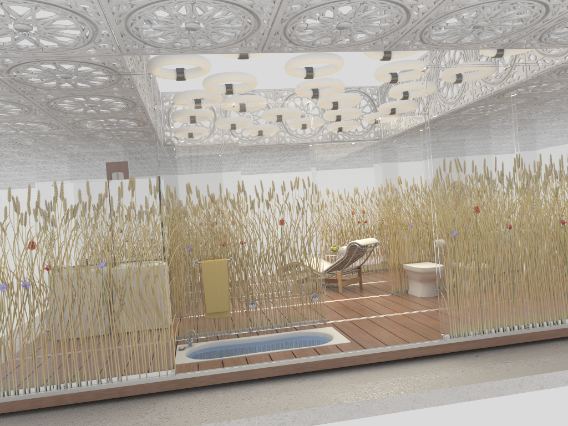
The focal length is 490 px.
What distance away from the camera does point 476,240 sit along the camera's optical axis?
4.71 meters

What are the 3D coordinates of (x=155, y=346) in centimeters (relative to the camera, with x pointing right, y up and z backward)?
(-109, -114, -417)

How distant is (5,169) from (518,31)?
4.57 meters

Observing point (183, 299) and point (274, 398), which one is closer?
point (274, 398)

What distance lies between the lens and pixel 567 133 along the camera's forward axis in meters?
4.90

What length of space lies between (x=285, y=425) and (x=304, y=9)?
3.08m

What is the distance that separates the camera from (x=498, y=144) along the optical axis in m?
4.77

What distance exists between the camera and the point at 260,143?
5.61 metres

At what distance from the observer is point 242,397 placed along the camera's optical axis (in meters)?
4.04

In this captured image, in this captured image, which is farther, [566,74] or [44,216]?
[566,74]

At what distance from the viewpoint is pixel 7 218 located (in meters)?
3.97

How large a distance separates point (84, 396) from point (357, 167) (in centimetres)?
689

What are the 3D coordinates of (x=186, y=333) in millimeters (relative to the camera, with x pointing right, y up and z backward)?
(-1083, -1328, -5440)

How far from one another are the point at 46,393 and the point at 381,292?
4.86 metres

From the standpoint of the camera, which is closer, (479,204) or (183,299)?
(479,204)

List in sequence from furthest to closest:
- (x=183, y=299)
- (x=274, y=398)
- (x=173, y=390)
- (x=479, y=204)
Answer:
(x=183, y=299), (x=479, y=204), (x=173, y=390), (x=274, y=398)

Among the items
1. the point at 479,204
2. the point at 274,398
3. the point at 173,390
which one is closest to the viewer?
the point at 274,398

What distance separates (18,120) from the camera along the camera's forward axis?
13.1 feet

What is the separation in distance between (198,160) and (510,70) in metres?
3.33

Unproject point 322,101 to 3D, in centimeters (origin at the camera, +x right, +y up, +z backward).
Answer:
(61, 176, -780)

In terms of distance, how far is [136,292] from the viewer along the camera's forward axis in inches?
163

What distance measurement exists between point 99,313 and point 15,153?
4.80 feet

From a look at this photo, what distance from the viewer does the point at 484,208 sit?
4731mm
